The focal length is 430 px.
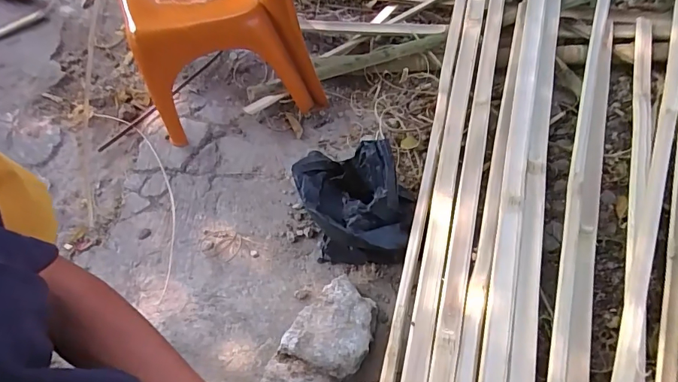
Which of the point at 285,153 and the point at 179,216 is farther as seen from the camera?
the point at 285,153

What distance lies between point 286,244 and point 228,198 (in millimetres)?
148

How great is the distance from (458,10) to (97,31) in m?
0.843

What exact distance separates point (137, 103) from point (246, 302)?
51.9cm

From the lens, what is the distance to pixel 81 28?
1.096m

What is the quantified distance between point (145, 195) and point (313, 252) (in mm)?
324

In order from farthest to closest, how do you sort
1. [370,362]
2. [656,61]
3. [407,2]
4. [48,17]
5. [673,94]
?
[48,17]
[407,2]
[656,61]
[673,94]
[370,362]

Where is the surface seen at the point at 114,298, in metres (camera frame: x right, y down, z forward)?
(-0.227, 0.109, 0.442)

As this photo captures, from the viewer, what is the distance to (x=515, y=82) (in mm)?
750

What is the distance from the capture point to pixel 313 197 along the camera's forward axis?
655 millimetres

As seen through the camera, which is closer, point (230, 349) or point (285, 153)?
point (230, 349)

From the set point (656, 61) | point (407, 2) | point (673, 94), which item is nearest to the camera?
point (673, 94)

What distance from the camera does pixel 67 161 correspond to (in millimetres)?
843

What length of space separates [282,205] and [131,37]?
35.1 cm

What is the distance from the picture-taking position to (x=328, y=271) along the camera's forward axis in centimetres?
67.7

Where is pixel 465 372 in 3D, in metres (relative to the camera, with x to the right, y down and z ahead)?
(0.154, 0.221, 0.514)

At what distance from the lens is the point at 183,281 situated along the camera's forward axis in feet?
2.245

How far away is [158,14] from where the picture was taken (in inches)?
30.28

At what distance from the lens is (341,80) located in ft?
2.969

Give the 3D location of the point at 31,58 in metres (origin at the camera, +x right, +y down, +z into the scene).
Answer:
(-0.710, -0.306, 1.036)

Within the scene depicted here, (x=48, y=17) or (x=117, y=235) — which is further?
(x=48, y=17)

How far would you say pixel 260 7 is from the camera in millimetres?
730

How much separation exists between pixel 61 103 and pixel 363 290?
76.6 centimetres
